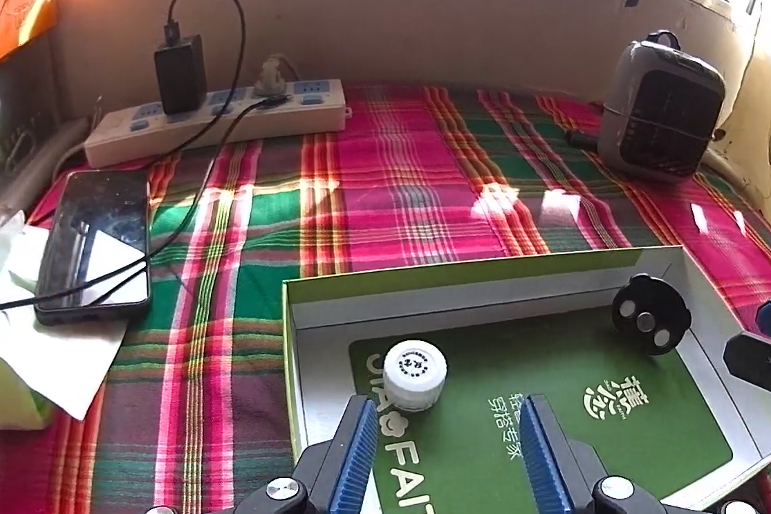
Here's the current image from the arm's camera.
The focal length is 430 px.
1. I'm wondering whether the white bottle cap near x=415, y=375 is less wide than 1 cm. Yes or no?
No
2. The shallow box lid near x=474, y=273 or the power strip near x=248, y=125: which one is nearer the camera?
shallow box lid
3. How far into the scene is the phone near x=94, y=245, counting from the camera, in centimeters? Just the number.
19.7
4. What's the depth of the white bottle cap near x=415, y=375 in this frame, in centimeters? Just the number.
17.9
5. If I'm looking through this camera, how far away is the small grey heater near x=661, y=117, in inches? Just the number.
13.0
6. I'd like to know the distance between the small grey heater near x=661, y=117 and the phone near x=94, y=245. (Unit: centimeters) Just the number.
45.5
